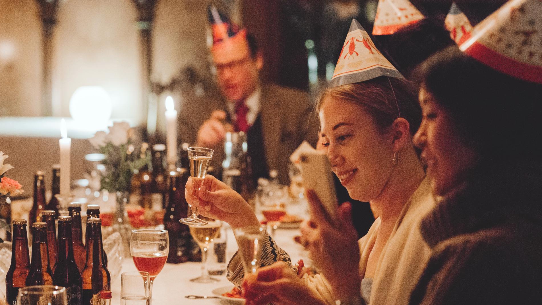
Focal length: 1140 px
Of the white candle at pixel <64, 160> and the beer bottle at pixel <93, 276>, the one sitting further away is the white candle.
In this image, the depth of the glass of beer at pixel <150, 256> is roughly 7 feet.
